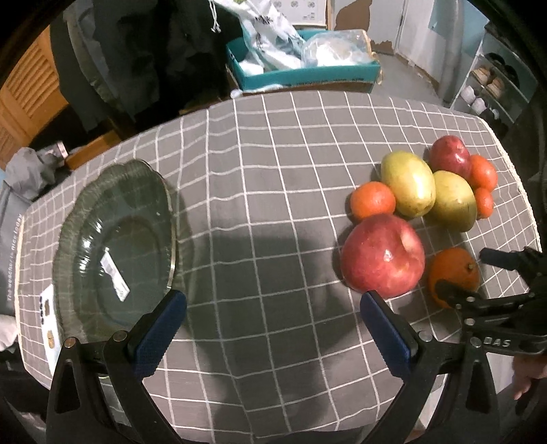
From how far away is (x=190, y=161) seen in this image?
0.232 meters

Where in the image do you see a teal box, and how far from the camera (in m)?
(307, 73), 0.352 m

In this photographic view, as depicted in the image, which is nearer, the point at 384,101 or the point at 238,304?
the point at 238,304

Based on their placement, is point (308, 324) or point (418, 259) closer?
point (418, 259)

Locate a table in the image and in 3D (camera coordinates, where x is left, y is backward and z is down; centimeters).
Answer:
(273, 177), at (-0.2, -21.7, -5.6)

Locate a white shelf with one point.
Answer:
[492, 85]

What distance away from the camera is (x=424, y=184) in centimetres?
16.1

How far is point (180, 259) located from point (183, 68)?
53.9 cm

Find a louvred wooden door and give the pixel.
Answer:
[27,92]

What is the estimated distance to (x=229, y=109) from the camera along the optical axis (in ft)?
0.821

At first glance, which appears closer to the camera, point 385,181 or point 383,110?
point 385,181

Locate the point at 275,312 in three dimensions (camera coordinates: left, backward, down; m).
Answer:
(-0.003, -0.166, 0.068)

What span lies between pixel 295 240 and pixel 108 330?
0.248 metres

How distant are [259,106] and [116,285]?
302mm

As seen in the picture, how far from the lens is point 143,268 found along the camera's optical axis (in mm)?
205

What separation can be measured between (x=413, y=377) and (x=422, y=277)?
0.583 ft

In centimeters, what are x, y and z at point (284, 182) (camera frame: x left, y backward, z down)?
(-1.3, -21.7, -5.0)

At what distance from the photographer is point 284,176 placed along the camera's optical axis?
0.220 m

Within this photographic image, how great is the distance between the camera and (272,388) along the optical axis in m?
0.134

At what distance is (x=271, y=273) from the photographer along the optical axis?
0.179 m

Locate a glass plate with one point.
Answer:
(116, 235)

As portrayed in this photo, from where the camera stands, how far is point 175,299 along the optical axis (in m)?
0.093
